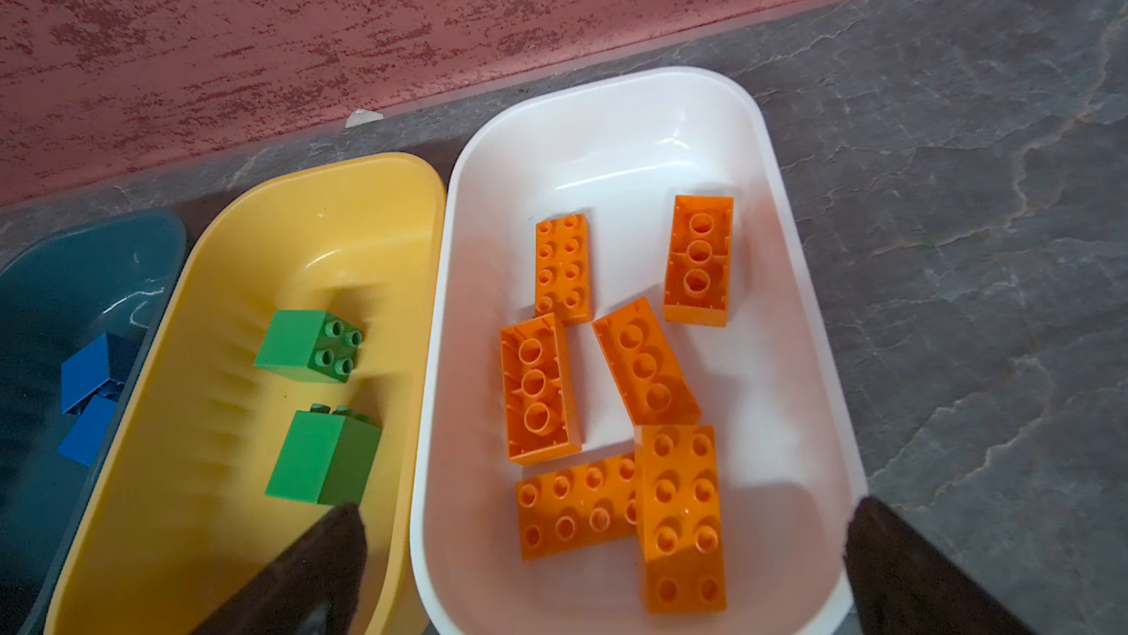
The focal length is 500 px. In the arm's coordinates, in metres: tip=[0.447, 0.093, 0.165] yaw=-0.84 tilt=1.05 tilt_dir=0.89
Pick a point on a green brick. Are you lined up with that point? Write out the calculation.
Green brick: pixel (311, 344)
Spot straight below the gripper: (674, 558)
Gap right in the picture ≈ -0.192 m
Gap up in the picture ≈ 0.099 m
Picture right, in the arm's axes = (cos(yaw), sin(yaw)) = (cos(-0.84), sin(-0.84)) = (0.667, -0.745)
Picture up, in the arm's axes = (-sin(yaw), cos(yaw)) = (0.745, 0.667)
Move = gap right · picture right + gap up · picture up = -0.192 · (0.667, -0.745) + 0.099 · (0.745, 0.667) = (-0.054, 0.209) m
New position = tip + move = (0.447, 0.093) + (-0.054, 0.209) = (0.393, 0.302) m
Length of the move = √((-0.054)² + 0.209²) = 0.216 m
Lined up (within 0.02 m)? 0.216 ≥ 0.02, so no
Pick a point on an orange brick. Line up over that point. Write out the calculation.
Orange brick: pixel (658, 399)
Spot straight below the gripper: (674, 558)
Gap right in the picture ≈ -0.005 m
Gap up in the picture ≈ 0.062 m
Picture right, in the arm's axes = (cos(yaw), sin(yaw)) = (cos(-0.84), sin(-0.84)) = (0.667, -0.745)
Picture up, in the arm's axes = (-sin(yaw), cos(yaw)) = (0.745, 0.667)
Move = gap right · picture right + gap up · picture up = -0.005 · (0.667, -0.745) + 0.062 · (0.745, 0.667) = (0.043, 0.045) m
New position = tip + move = (0.447, 0.093) + (0.043, 0.045) = (0.490, 0.138) m
Length of the move = √(0.043² + 0.045²) = 0.062 m
Lined up already (within 0.02 m)? 0.062 ≥ 0.02, so no
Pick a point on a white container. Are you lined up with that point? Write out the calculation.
White container: pixel (600, 148)
Spot straight below the gripper: (674, 558)
Gap right in the picture ≈ -0.027 m
Gap up in the picture ≈ 0.202 m
Picture right, in the arm's axes = (cos(yaw), sin(yaw)) = (cos(-0.84), sin(-0.84)) = (0.667, -0.745)
Picture up, in the arm's axes = (-sin(yaw), cos(yaw)) = (0.745, 0.667)
Move = gap right · picture right + gap up · picture up = -0.027 · (0.667, -0.745) + 0.202 · (0.745, 0.667) = (0.132, 0.155) m
New position = tip + move = (0.447, 0.093) + (0.132, 0.155) = (0.579, 0.248) m
Length of the move = √(0.132² + 0.155²) = 0.204 m
Lined up (within 0.02 m)? 0.204 ≥ 0.02, so no
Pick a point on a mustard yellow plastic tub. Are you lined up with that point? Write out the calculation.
Mustard yellow plastic tub: pixel (331, 240)
Spot straight below the gripper: (674, 558)
Gap right in the picture ≈ -0.219 m
Gap up in the picture ≈ 0.179 m
Picture right, in the arm's axes = (cos(yaw), sin(yaw)) = (cos(-0.84), sin(-0.84)) = (0.667, -0.745)
Picture up, in the arm's axes = (-sin(yaw), cos(yaw)) = (0.745, 0.667)
Move = gap right · picture right + gap up · picture up = -0.219 · (0.667, -0.745) + 0.179 · (0.745, 0.667) = (-0.013, 0.283) m
New position = tip + move = (0.447, 0.093) + (-0.013, 0.283) = (0.434, 0.376) m
Length of the move = √((-0.013)² + 0.283²) = 0.283 m
Lined up (within 0.02 m)? 0.283 ≥ 0.02, so no
